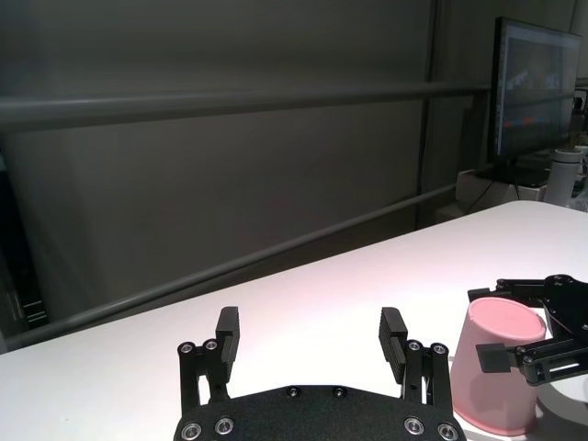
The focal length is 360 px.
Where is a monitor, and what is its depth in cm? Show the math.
Position in the image: (536, 59)
Endpoints: (529, 151), (538, 27)
Apparent size = sqrt((538 - 529)^2 + (151 - 27)^2) = 124 px
Real size ≈ 35.6 cm
Depth = focal length * real size / apparent size = 360 * 35.6 / 124 = 103.4 cm
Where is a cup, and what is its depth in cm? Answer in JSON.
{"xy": [494, 401], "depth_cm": 25.9}
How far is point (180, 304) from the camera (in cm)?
44.3
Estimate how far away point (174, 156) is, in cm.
83.0
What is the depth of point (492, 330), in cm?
25.4
